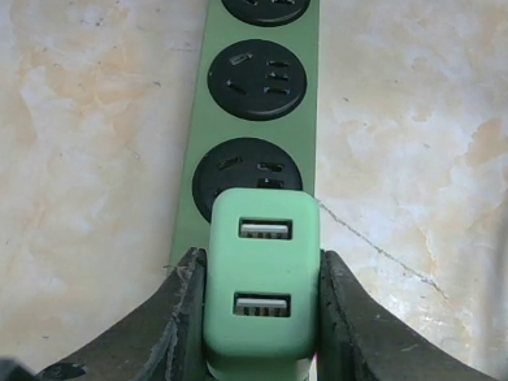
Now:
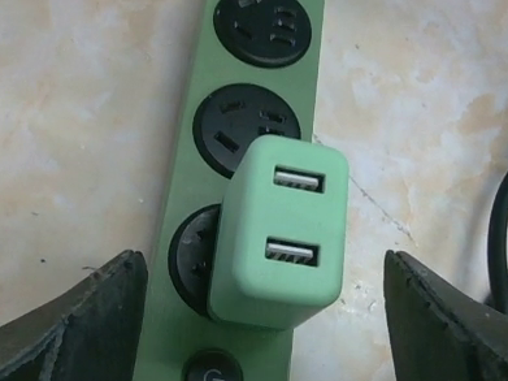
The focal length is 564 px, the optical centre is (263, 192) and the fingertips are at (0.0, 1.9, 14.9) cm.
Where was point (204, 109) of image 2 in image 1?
[202, 170]
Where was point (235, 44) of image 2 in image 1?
[230, 102]
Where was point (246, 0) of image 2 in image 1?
[237, 58]
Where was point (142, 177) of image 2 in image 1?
[147, 278]
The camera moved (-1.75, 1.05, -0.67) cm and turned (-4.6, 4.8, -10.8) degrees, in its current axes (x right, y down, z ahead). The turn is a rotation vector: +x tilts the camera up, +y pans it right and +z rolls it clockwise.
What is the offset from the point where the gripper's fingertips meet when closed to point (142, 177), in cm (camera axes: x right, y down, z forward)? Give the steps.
Match in image 1: (147, 278)
Lens distortion: small
Without the rotation = (147, 278) rotated by (4.6, -4.8, 10.8) degrees = (88, 206)
Parallax in x = 88 - 142 = -54 px
Pixels from centre = 88 - 263 = -175 px
Depth = (focal length × move right - pixels from centre × move ahead) / parallax = (564 × (-1.75) - (-175) × (-0.67)) / (-54) = (-987 - 117.25) / (-54) = -1104.25 / (-54) = 20.4 cm
Right of the camera = (x - centre x) × depth / focal length = (142 - 263) × 20.4 / 564 = -4.4 cm
Down from the camera = (y - centre y) × depth / focal length = (177 - 192) × 20.4 / 564 = -0.5 cm
From the fingertips = (right, down, depth) - fingertips = (-4.4, -0.5, 20.4) - (0.0, 1.9, 14.9) = (-4.4, -2.4, 5.5) cm
Between the fingers? no
